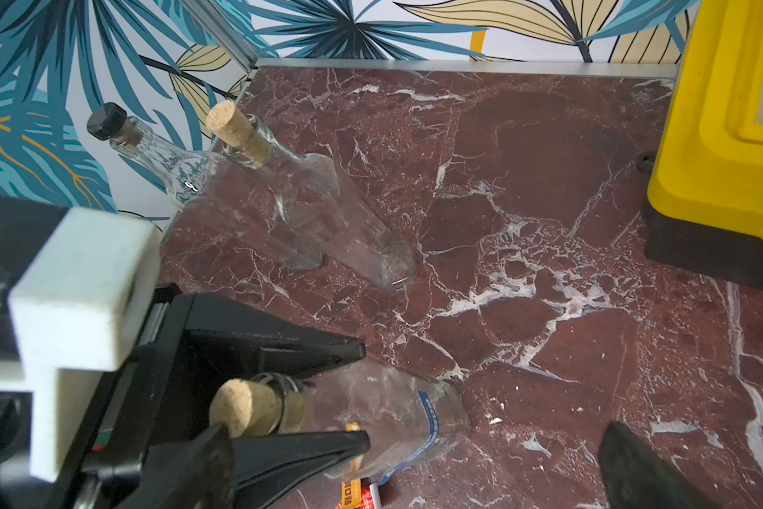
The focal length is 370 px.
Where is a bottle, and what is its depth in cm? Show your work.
Pixel: (325, 210)
Edges: (284, 219), (340, 168)
Size in the image = sqrt((340 - 284)**2 + (219 - 168)**2) = 76 px
Real size ~ 5.8 cm
Distance from the camera = focal length * real size / size in the image = 370 * 5.8 / 76 = 28.2 cm
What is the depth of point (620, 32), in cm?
44.4
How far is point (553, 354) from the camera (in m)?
0.361
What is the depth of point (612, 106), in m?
0.437
